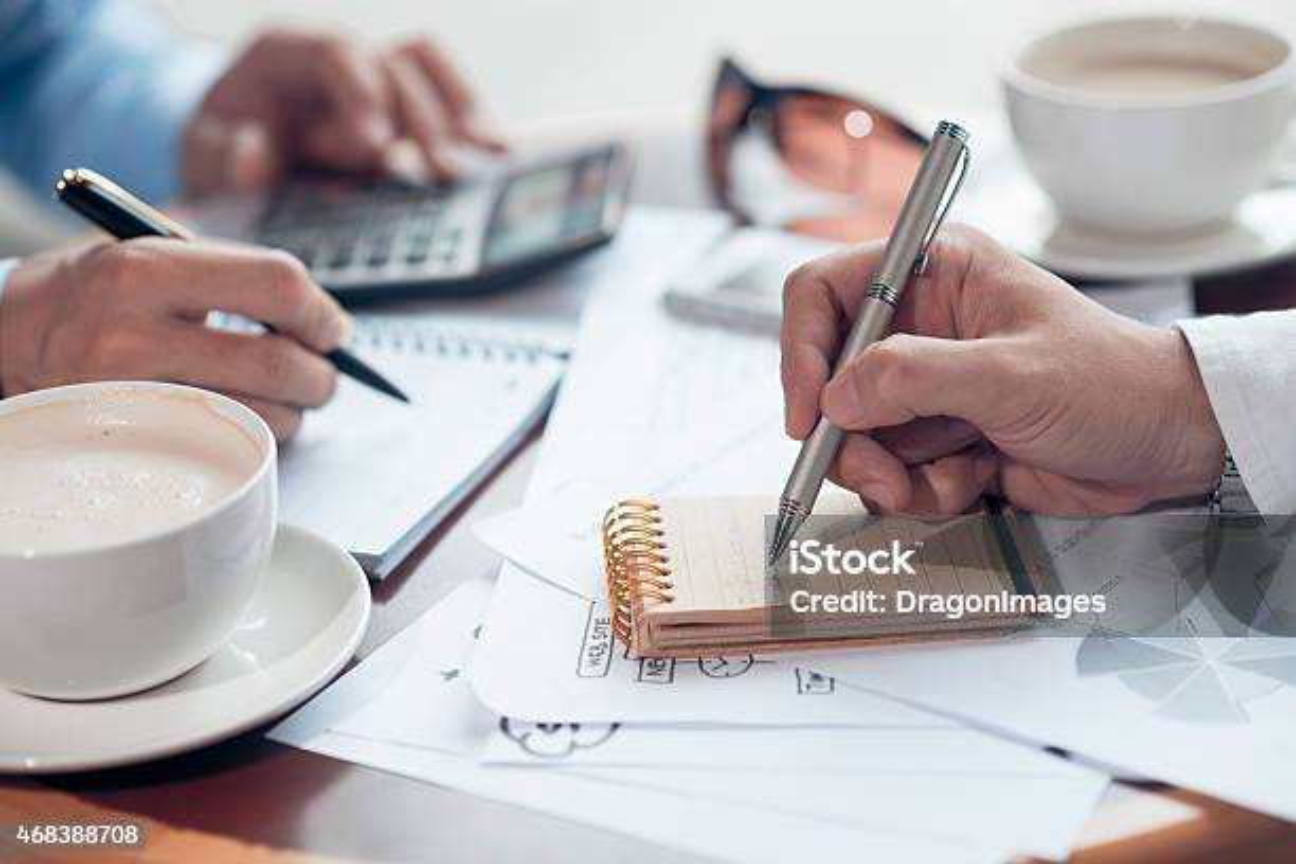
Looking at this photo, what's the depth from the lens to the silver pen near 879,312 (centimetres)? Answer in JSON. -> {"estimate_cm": 67.0}
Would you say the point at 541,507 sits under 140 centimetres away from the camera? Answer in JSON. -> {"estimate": true}
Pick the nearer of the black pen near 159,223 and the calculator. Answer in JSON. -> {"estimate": "black pen"}
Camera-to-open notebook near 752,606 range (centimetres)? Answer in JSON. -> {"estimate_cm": 62.5}
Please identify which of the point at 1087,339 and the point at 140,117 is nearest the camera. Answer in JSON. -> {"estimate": "point at 1087,339"}
